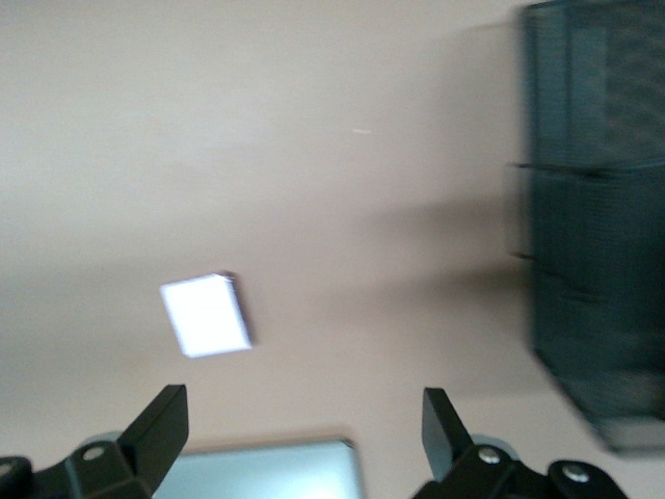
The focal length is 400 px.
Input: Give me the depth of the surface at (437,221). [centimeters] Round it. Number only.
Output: 40
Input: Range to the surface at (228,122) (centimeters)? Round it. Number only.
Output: 40
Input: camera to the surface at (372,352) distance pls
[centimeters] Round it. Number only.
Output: 44
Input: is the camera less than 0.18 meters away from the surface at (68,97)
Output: No.
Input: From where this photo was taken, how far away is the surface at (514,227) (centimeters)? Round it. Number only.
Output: 39
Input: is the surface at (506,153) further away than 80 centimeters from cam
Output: No.
